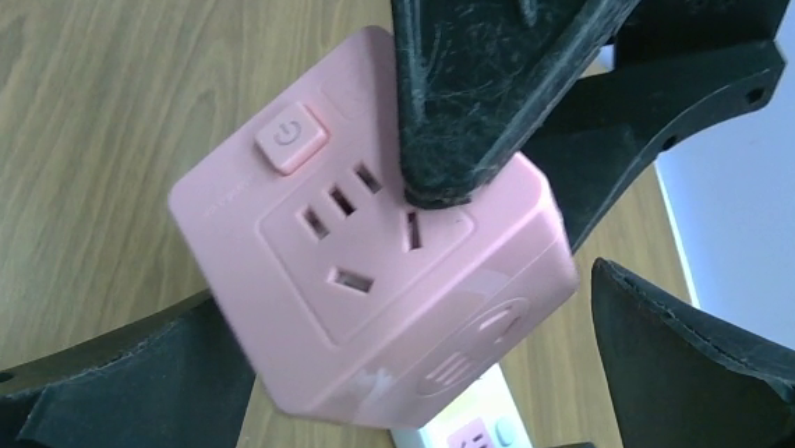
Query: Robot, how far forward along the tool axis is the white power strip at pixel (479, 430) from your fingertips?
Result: approx. 0.9 in
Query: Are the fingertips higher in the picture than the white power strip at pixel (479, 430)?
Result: yes
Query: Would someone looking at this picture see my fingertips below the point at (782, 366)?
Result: no
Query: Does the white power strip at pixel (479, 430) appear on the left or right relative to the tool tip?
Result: right
